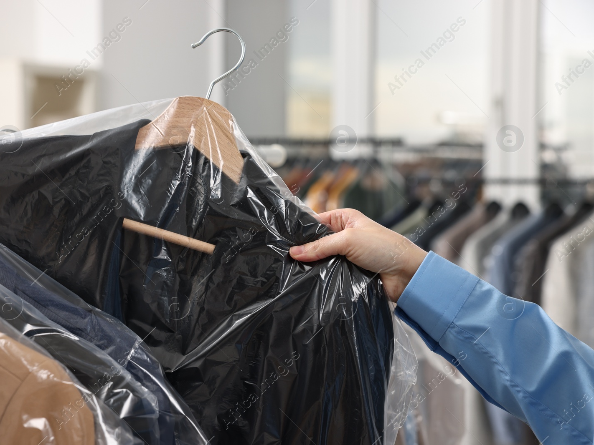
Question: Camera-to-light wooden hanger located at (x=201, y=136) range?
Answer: Approximately 80.2 cm

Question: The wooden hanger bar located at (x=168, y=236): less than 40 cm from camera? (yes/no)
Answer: No

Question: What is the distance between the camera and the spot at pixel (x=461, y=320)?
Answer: Approximately 84.8 cm

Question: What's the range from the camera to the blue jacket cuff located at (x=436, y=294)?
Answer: Approximately 84.4 cm

